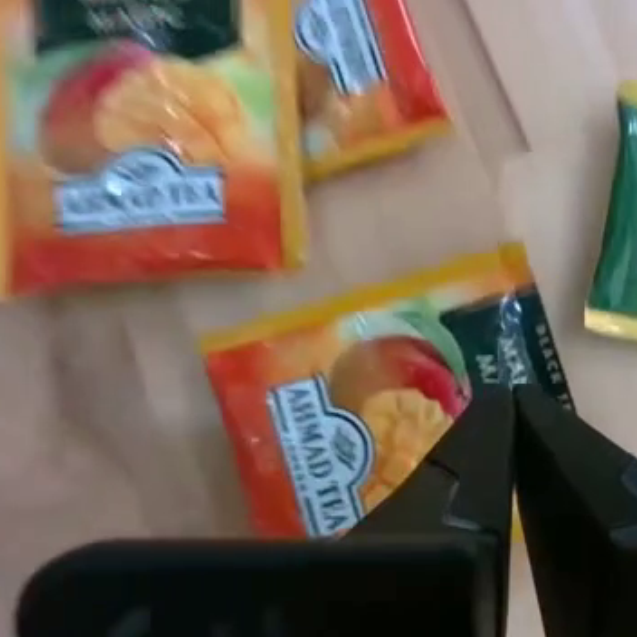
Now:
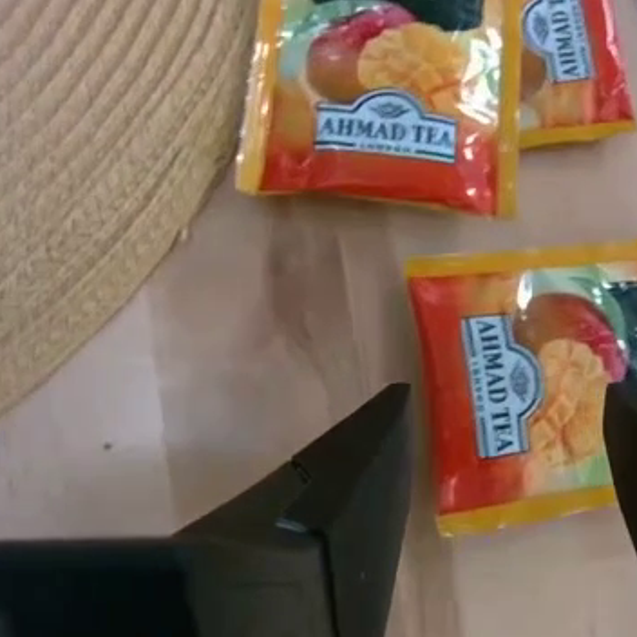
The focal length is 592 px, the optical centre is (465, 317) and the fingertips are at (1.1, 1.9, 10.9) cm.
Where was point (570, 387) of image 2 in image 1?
[405, 441]
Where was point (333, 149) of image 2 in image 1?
[81, 232]
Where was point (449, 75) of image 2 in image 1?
[208, 114]
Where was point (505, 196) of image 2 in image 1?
[293, 244]
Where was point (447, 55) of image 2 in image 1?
[204, 91]
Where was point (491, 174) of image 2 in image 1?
[274, 222]
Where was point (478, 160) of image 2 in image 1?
[256, 209]
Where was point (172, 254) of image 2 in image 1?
out of view
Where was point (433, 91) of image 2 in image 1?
[190, 138]
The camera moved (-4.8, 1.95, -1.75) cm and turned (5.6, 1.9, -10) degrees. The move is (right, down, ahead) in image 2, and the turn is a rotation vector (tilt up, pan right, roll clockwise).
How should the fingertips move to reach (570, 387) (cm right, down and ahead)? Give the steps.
Same point in image 1: (405, 441)
Lens distortion: small
With the camera's turn undone = (405, 441) rotated by (-5.6, -1.9, 10) degrees = (357, 489)
Shift in x = 357 - 570 = -213 px
Pixels from centre = 357 - 465 = -108 px
Depth = (focal length * move right - pixels from centre * move ahead) / shift = (592 * (-4.8) - (-108) * (-1.75)) / (-213) = (-2841.6 - 189) / (-213) = -3030.6 / (-213) = 14.2 cm
Right of the camera = (x - centre x) * depth / focal length = (570 - 465) * 14.2 / 592 = 2.5 cm
Down from the camera = (y - centre y) * depth / focal length = (387 - 317) * 14.2 / 592 = 1.7 cm
From the fingertips = (right, down, depth) - fingertips = (2.5, 1.7, 14.2) - (1.1, 1.9, 10.9) = (1.4, -0.2, 3.3) cm
Between the fingers? no
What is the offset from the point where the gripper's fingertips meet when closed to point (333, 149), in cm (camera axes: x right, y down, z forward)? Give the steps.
Same point in image 1: (81, 232)
Lens distortion: small
With the camera's turn undone = (81, 232) rotated by (-5.6, -1.9, 10) degrees = (74, 222)
Shift in x = 74 - 333 = -259 px
Pixels from centre = 74 - 465 = -391 px
Depth = (focal length * move right - pixels from centre * move ahead) / shift = (592 * (-4.8) - (-391) * (-1.75)) / (-259) = (-2841.6 - 684.25) / (-259) = -3525.85 / (-259) = 13.6 cm
Right of the camera = (x - centre x) * depth / focal length = (333 - 465) * 13.6 / 592 = -3.0 cm
Down from the camera = (y - centre y) * depth / focal length = (149 - 317) * 13.6 / 592 = -3.9 cm
From the fingertips = (right, down, depth) - fingertips = (-3.0, -3.9, 13.6) - (1.1, 1.9, 10.9) = (-4.1, -5.8, 2.7) cm
Between the fingers? no
